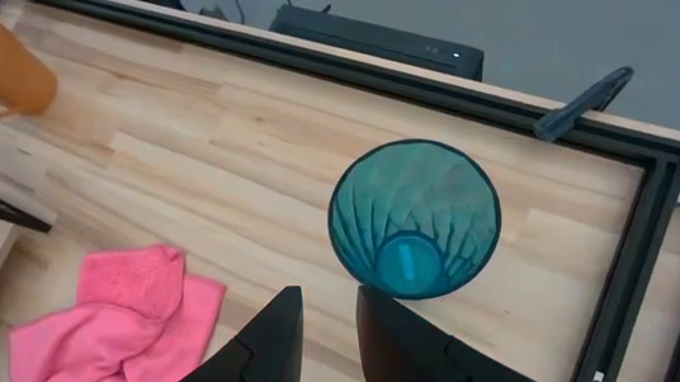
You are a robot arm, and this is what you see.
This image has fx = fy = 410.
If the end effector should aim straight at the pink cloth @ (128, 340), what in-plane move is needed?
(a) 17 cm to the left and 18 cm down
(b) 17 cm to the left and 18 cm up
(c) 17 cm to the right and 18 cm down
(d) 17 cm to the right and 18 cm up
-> a
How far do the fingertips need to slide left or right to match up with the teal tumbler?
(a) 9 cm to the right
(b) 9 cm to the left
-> a
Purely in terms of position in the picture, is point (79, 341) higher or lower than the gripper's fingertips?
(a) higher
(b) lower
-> b
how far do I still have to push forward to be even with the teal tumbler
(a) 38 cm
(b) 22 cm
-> b
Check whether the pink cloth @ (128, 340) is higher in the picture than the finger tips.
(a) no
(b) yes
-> a
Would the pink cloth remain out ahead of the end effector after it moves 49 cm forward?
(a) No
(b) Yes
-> a
